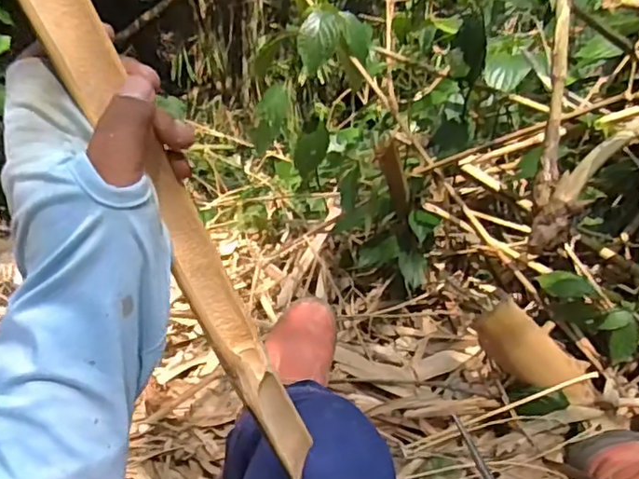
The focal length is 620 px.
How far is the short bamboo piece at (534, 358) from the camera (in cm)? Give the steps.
Opposite edges: (484, 313), (589, 405)
True span ≈ 20.5 cm
Span in the image = sqrt((589 - 484)^2 + (405 - 313)^2) = 140 px
Depth = focal length * true span / span in the image = 620 * 20.5 / 140 = 90.8 cm
